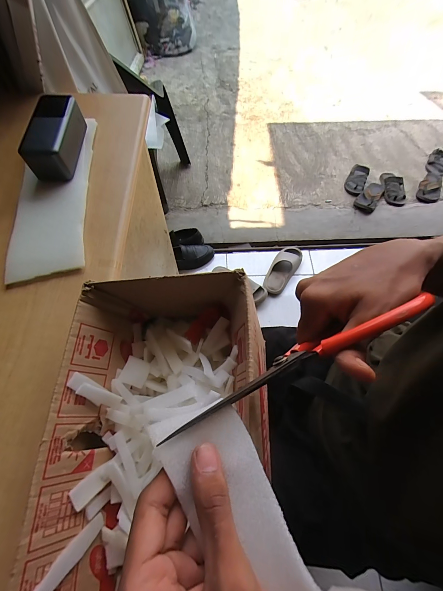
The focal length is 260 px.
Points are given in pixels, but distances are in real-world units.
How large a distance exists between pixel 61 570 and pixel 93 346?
6.74 inches

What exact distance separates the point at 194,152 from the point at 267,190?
514 mm

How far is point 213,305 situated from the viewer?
296 mm

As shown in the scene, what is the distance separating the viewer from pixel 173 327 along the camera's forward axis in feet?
1.05

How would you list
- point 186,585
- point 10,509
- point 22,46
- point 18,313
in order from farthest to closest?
point 22,46 → point 18,313 → point 10,509 → point 186,585

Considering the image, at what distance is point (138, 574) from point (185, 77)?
8.238 ft

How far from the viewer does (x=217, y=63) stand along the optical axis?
207.1 centimetres

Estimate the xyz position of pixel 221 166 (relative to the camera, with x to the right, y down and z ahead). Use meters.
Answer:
(-0.003, -0.752, 1.538)

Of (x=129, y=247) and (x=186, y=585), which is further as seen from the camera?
(x=129, y=247)

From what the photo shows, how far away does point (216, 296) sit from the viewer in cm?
28.1

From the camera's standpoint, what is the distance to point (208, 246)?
1.21m

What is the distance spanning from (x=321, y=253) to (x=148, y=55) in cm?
211.0

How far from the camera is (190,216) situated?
4.441ft

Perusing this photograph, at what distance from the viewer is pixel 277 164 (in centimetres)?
156.1

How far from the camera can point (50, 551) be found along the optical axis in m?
0.20

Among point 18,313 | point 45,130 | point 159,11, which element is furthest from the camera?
point 159,11

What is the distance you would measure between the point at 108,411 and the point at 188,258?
0.94 meters

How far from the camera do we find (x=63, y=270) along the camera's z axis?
337 millimetres

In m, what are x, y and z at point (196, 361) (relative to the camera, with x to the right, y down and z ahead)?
(-0.025, 0.067, 0.270)

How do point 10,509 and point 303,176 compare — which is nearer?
point 10,509

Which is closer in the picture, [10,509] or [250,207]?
[10,509]

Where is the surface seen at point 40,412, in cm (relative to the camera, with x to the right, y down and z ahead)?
(-18.8, 12.2, 27.4)

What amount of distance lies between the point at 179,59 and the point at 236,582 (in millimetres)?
2784
